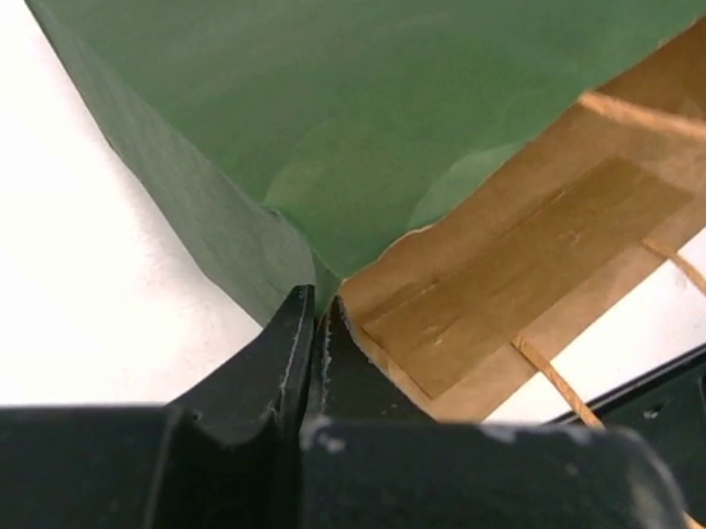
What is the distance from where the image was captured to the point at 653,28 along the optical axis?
0.16m

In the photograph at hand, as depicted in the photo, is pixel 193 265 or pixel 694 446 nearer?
pixel 193 265

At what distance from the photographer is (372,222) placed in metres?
0.12

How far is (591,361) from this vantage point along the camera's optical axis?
46.1 centimetres

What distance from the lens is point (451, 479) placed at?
31mm

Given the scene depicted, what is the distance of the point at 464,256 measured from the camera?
0.27m

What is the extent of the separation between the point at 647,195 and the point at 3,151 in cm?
34.2

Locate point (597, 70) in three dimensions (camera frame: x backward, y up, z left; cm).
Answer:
(-15.0, 4.9, -6.2)

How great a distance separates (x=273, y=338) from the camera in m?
0.11

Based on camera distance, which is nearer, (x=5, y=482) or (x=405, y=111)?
(x=5, y=482)

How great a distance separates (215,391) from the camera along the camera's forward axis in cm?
8.5

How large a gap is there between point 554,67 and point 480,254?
0.13 m

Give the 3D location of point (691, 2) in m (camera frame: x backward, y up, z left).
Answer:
(-0.162, 0.072, -0.093)

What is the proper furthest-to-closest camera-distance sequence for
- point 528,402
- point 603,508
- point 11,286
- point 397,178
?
point 528,402
point 11,286
point 397,178
point 603,508

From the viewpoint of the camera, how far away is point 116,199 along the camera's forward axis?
1.153 feet

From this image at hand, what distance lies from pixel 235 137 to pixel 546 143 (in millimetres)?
183

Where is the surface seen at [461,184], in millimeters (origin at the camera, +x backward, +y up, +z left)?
(-130, 17, -24)

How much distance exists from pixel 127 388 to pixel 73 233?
0.315ft

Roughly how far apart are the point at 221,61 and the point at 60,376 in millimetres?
241

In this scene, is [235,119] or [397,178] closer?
[397,178]

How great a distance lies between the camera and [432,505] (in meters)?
0.03

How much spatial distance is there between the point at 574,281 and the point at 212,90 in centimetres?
17.3

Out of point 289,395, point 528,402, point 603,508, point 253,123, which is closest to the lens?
point 603,508
